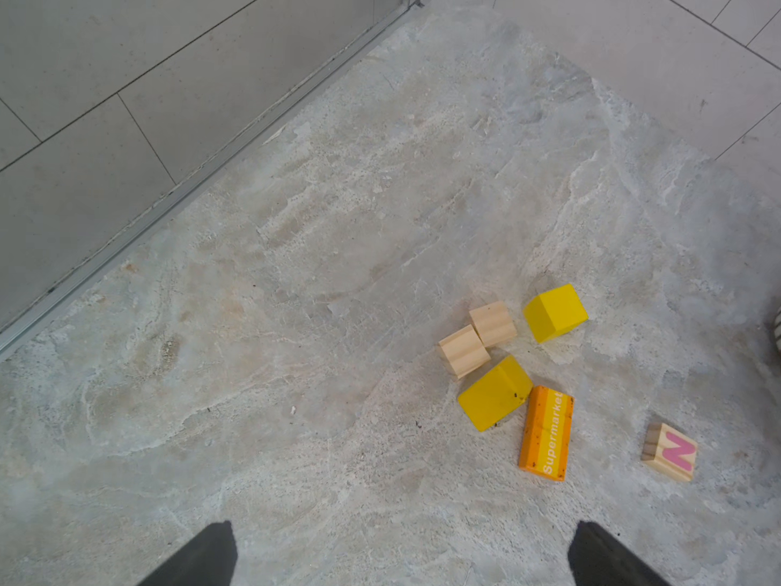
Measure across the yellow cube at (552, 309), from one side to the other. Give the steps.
True span ≈ 3.2 cm
Edges: (544, 292), (564, 333)
Span in pixels = √((564 − 544)² + (333 − 292)²) = 46 px
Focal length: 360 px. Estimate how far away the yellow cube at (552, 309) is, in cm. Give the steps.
Distance from the camera = focal length × true span / span in pixels = 360 × 3.2 / 46 = 25.0 cm
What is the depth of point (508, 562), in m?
0.243
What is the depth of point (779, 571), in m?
0.264
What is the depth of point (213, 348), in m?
0.262
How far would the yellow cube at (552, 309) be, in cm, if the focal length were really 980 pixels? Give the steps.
Distance from the camera = focal length × true span / span in pixels = 980 × 3.2 / 46 = 68.2 cm
